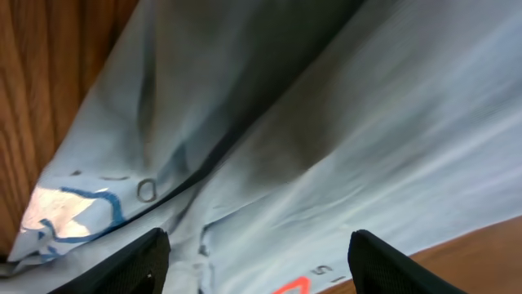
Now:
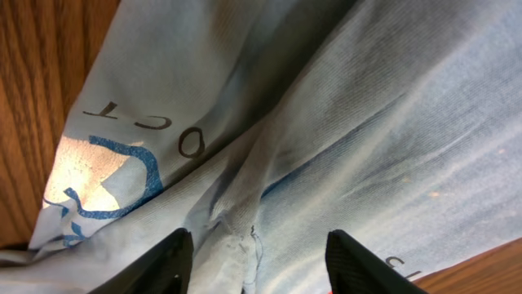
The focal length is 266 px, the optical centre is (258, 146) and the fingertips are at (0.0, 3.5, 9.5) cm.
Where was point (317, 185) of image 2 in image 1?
[250, 222]
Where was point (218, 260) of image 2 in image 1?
[177, 274]
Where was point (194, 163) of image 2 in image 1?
[149, 206]
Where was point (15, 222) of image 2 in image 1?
out of view
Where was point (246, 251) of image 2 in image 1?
[199, 266]
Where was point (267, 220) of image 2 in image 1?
[215, 243]
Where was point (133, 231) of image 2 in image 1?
[102, 253]
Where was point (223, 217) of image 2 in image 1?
[177, 245]
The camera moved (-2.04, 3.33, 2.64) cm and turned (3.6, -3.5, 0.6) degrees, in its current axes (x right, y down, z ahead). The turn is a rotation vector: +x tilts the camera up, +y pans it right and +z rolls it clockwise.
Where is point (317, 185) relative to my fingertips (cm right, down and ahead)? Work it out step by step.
Match in image 1: (250, 222)
Lens distortion: small
With the camera's turn undone = (250, 222) rotated by (-3.6, 3.5, -0.6) degrees = (267, 240)
Disparity in y = 240 - 185 = 55 px
Pixels from centre = 240 - 146 = 94 px
Depth = (focal length · move down - pixels from centre · move ahead) / disparity = (266 · 3.33 - 94 · 2.64) / 55 = (885.78 - 248.16) / 55 = 637.62 / 55 = 11.6 cm
Right of the camera = (x - centre x) · depth / focal length = (317 - 258) · 11.6 / 266 = 2.6 cm
Down from the camera = (y - centre y) · depth / focal length = (185 - 146) · 11.6 / 266 = 1.7 cm
Offset = (right, down, depth) - fingertips = (2.6, 1.7, 11.6) - (0.0, 3.5, 9.5) = (2.6, -1.8, 2.1) cm
Would the fingertips close on that exact spot? no
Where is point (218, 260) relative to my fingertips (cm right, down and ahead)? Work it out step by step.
Match in image 1: (177, 274)
Lens distortion: small
With the camera's turn undone = (177, 274) rotated by (-3.6, 3.5, -0.6) degrees = (194, 294)
Disparity in y = 294 - 260 = 34 px
Pixels from centre = 294 - 146 = 148 px
Depth = (focal length · move down - pixels from centre · move ahead) / disparity = (266 · 3.33 - 148 · 2.64) / 34 = (885.78 - 390.72) / 34 = 495.06 / 34 = 14.6 cm
Right of the camera = (x - centre x) · depth / focal length = (218 - 258) · 14.6 / 266 = -2.2 cm
Down from the camera = (y - centre y) · depth / focal length = (260 - 146) · 14.6 / 266 = 6.3 cm
Offset = (right, down, depth) - fingertips = (-2.2, 6.3, 14.6) - (0.0, 3.5, 9.5) = (-2.2, 2.8, 5.1) cm
Would the fingertips close on that exact spot? no
